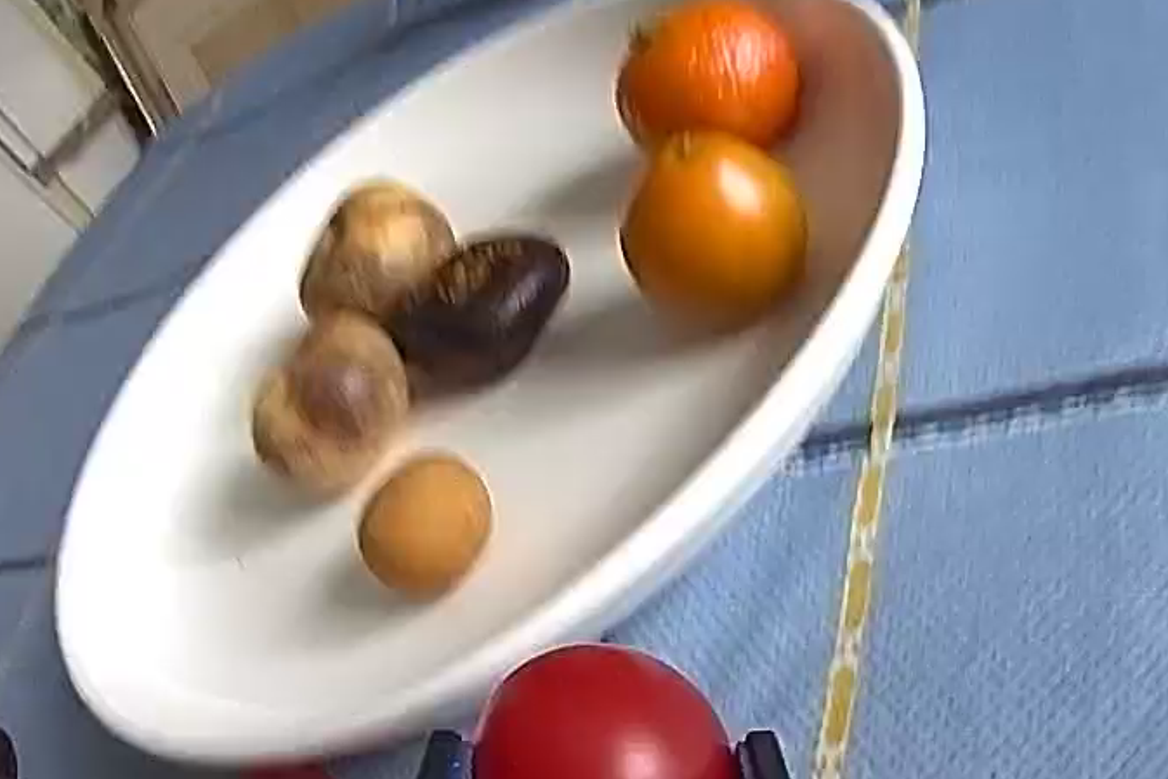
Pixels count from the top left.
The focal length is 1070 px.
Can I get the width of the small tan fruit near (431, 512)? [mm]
29 mm
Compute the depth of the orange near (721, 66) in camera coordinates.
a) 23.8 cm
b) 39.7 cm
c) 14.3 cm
a
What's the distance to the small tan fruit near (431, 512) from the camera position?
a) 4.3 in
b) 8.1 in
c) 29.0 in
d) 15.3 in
b
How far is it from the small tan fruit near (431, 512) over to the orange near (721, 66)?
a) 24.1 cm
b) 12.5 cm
b
